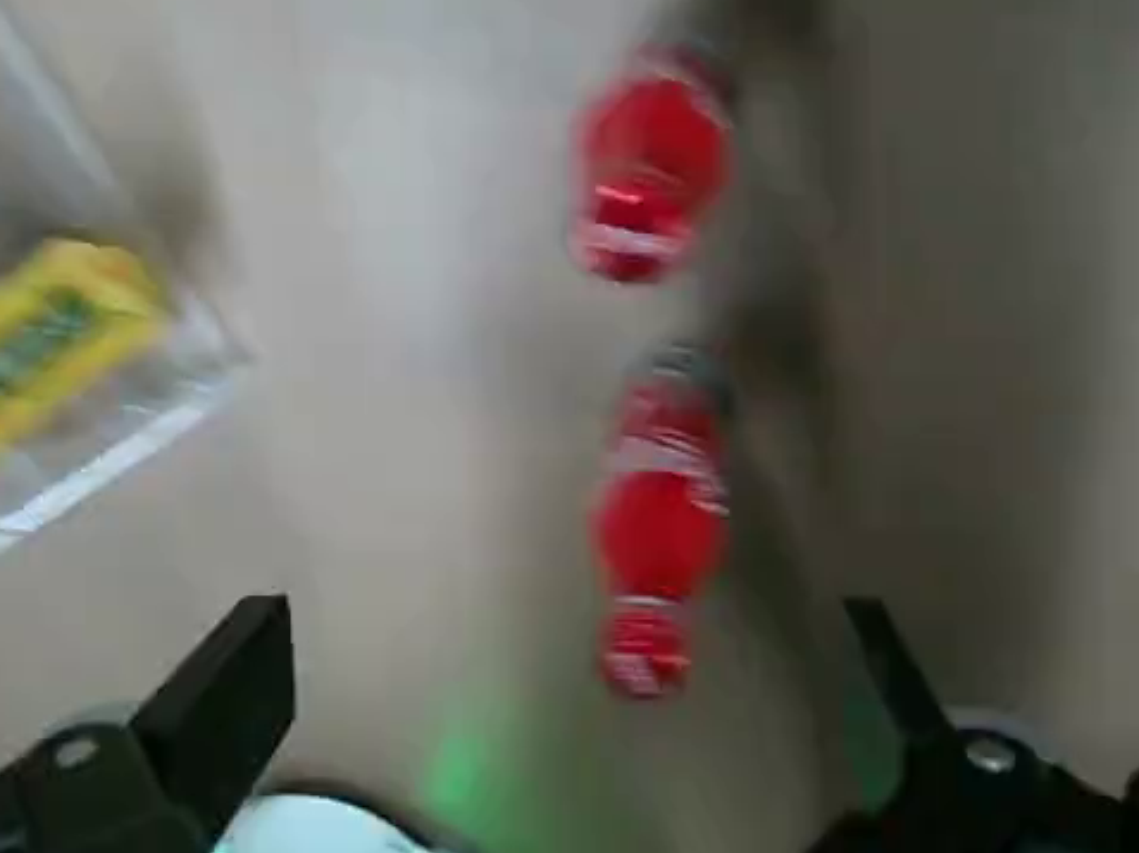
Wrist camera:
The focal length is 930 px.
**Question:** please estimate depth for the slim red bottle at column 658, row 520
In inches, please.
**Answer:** 13.8 in

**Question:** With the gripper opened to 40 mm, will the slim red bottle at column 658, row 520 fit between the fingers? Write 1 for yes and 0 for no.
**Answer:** 0

